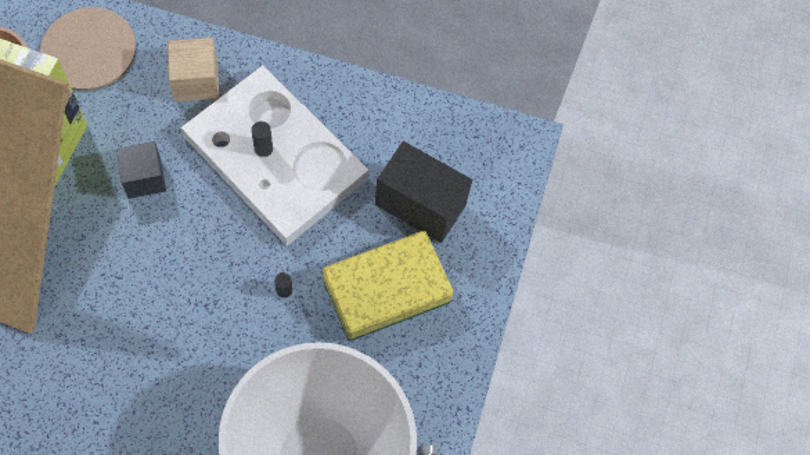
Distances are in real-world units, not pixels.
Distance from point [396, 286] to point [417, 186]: 9 cm
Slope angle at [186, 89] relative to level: 90°
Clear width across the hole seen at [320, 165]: 5 cm
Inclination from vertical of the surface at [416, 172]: 90°
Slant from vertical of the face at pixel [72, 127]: 0°
